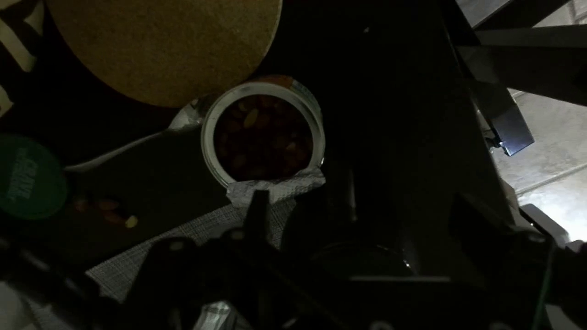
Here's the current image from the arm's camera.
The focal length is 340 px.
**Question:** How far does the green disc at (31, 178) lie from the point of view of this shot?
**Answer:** 0.319 metres

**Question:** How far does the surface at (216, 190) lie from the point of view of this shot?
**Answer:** 0.314 metres

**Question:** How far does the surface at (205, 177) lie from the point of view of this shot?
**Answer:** 0.310 metres

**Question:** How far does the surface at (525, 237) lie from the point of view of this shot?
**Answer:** 0.115 metres

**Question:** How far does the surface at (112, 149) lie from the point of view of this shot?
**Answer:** 0.308 metres

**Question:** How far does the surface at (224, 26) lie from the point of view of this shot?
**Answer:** 0.259 metres

